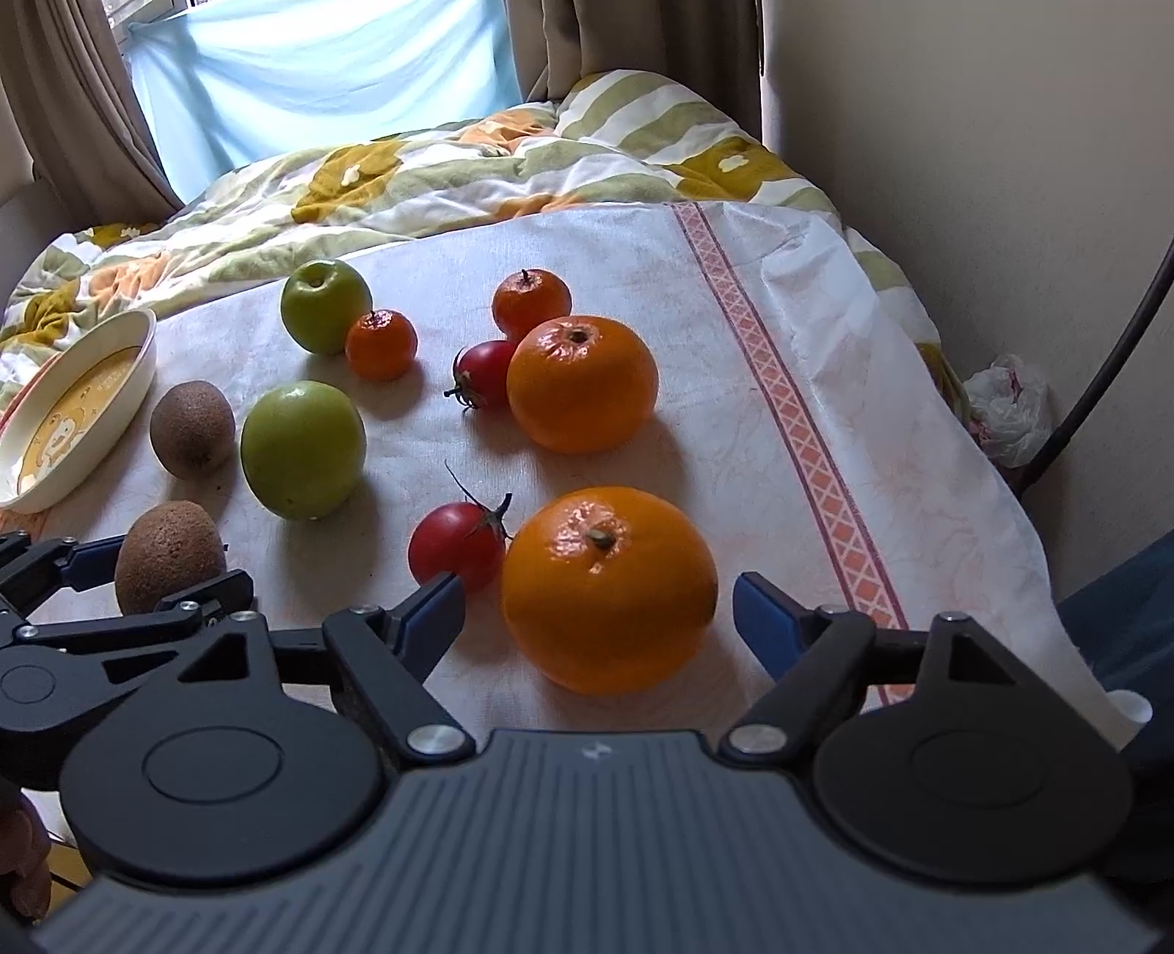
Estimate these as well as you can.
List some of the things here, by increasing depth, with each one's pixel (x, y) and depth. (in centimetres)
1. orange fruit: [605, 591], 13.1 cm
2. brown kiwi: [173, 547], 16.8 cm
3. red tomato: [467, 539], 17.4 cm
4. green apple: [303, 444], 18.8 cm
5. orange fruit: [575, 384], 19.8 cm
6. white tablecloth: [812, 447], 21.5 cm
7. brown kiwi: [192, 427], 21.7 cm
8. red tomato: [479, 372], 23.0 cm
9. orange fruit: [381, 345], 25.1 cm
10. orange fruit: [525, 299], 25.6 cm
11. green apple: [321, 301], 25.8 cm
12. clear plastic bag: [1011, 417], 54.2 cm
13. light blue cloth: [221, 86], 105.5 cm
14. brown curtain: [712, 48], 108.3 cm

